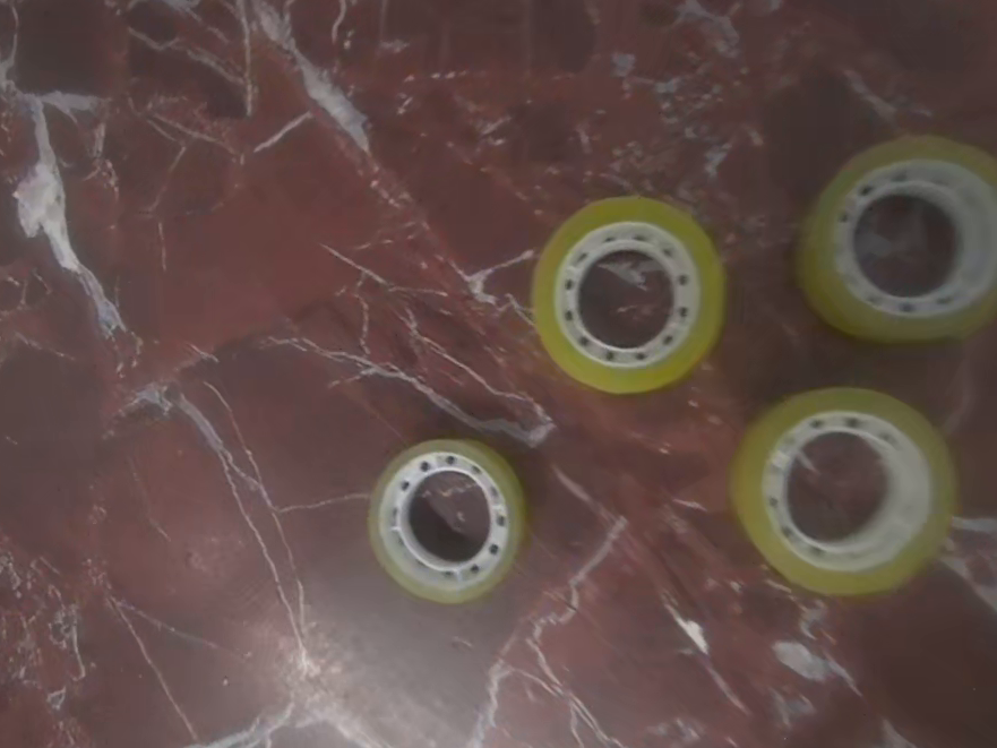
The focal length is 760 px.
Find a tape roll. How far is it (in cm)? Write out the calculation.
Location: (650, 229)
Edges: (533, 295), (723, 295)
Size in pixels = 723 − 533 = 190 px
Actual size ≈ 4.7 cm
Distance from the camera = focal length × actual size ÷ size in pixels = 760 × 4.7 ÷ 190 = 18.8 cm
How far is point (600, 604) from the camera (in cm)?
21.5
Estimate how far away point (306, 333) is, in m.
0.243
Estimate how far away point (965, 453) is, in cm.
19.1
